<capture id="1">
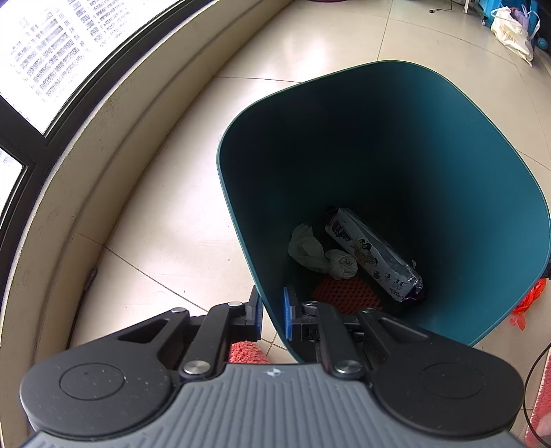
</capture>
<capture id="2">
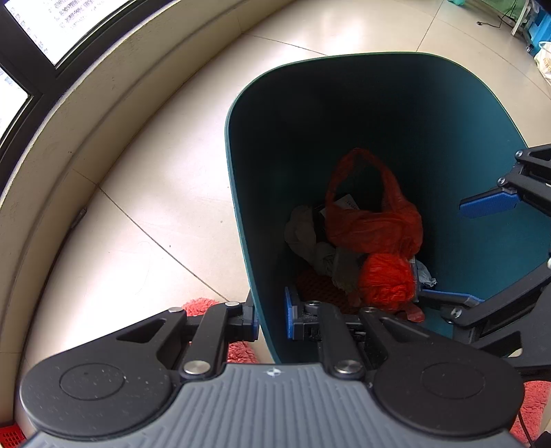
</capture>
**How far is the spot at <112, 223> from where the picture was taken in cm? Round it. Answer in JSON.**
{"answer_cm": 45}

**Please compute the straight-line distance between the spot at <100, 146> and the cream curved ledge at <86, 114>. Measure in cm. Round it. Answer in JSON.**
{"answer_cm": 9}

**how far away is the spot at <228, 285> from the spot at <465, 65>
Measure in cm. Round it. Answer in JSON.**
{"answer_cm": 91}

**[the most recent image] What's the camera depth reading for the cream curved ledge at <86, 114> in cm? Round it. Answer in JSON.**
{"answer_cm": 39}

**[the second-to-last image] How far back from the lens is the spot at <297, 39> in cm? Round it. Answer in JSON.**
{"answer_cm": 75}

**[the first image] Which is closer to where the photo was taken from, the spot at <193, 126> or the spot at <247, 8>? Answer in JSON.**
{"answer": "spot at <193, 126>"}

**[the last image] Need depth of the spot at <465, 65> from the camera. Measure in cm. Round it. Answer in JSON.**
{"answer_cm": 52}

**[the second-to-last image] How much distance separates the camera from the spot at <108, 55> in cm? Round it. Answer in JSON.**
{"answer_cm": 45}

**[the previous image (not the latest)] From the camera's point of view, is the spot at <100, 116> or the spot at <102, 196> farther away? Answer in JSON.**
{"answer": "spot at <102, 196>"}

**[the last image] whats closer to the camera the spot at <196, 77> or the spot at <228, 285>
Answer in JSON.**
{"answer": "spot at <228, 285>"}

